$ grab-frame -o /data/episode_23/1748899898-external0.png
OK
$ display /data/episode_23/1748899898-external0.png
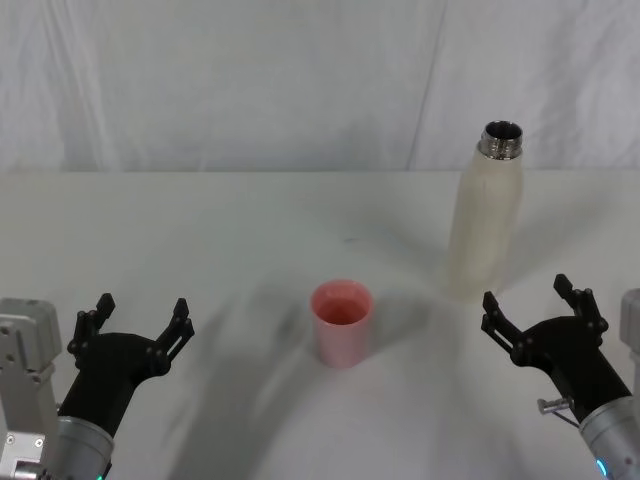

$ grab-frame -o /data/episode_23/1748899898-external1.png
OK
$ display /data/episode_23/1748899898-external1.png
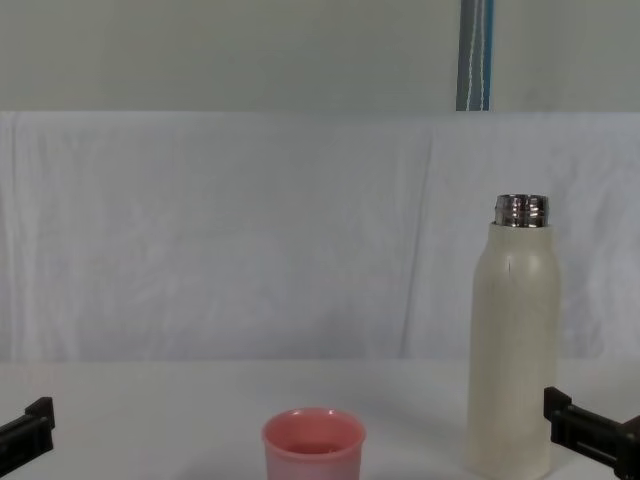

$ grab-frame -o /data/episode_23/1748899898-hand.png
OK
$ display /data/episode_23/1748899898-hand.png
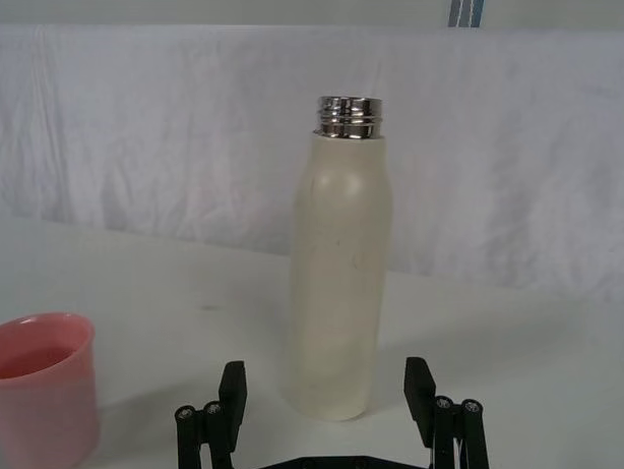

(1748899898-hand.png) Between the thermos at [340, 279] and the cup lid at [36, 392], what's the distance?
180 millimeters
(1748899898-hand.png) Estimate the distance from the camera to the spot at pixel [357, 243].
236 millimeters
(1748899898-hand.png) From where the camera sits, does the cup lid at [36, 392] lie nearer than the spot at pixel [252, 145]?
yep
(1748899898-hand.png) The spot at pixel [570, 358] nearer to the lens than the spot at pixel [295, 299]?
nope
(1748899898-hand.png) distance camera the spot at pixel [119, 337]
381 millimeters
